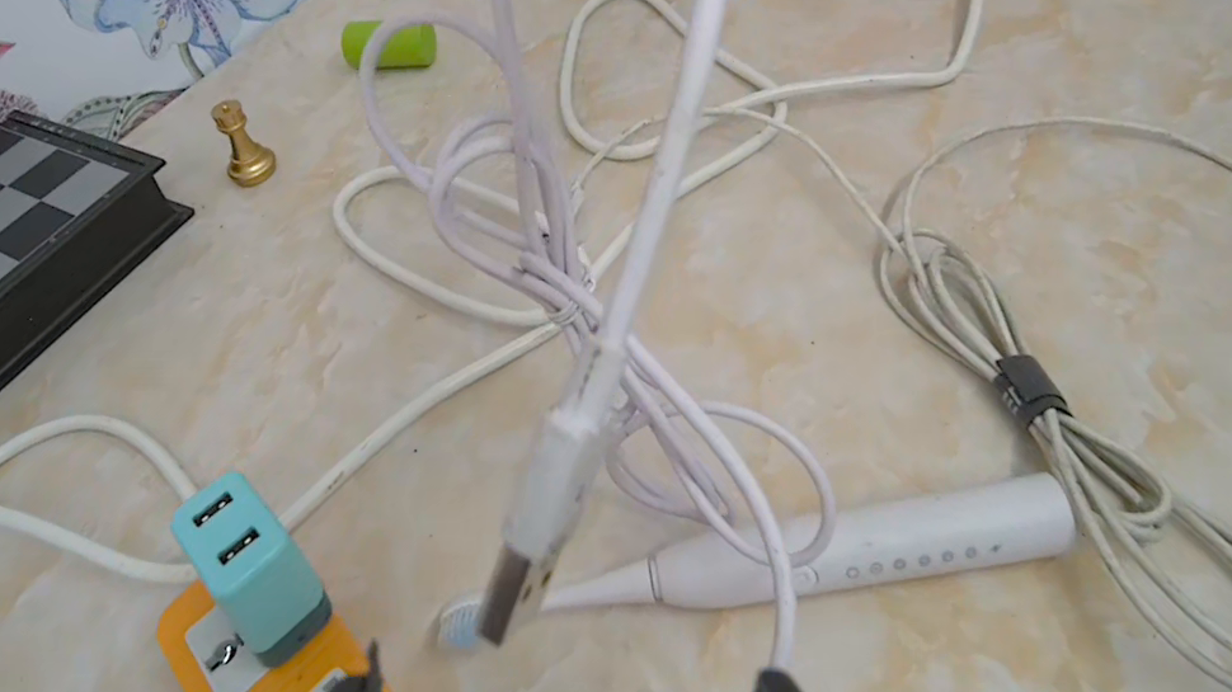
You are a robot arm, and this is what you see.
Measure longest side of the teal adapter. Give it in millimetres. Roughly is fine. 56 mm
